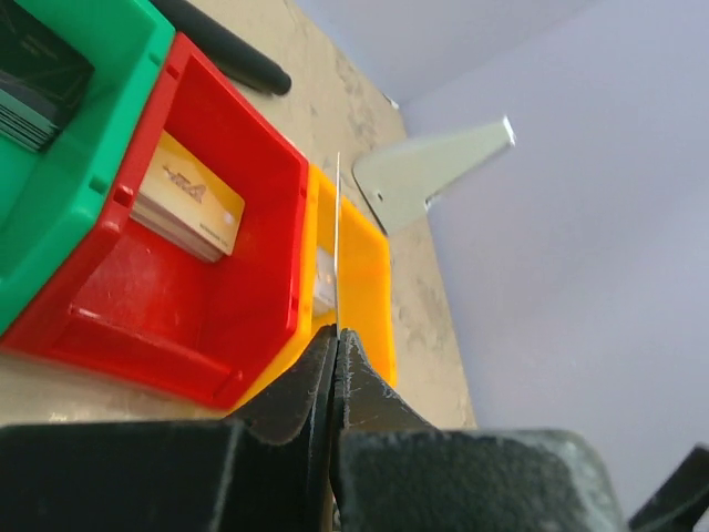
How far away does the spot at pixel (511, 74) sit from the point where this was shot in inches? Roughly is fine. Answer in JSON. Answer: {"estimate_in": 31}
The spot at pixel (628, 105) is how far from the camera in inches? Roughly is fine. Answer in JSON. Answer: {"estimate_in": 27}
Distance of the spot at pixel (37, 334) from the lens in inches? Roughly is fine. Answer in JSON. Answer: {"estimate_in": 7}
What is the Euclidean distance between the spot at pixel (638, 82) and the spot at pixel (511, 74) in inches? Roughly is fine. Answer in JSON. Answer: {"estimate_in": 8}
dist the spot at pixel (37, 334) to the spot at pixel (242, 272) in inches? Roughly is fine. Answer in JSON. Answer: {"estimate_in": 5}
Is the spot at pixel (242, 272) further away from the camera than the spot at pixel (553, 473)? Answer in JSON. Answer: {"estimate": true}
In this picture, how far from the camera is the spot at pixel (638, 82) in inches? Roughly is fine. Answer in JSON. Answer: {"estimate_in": 27}
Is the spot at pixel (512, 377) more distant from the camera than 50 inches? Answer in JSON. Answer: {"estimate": false}
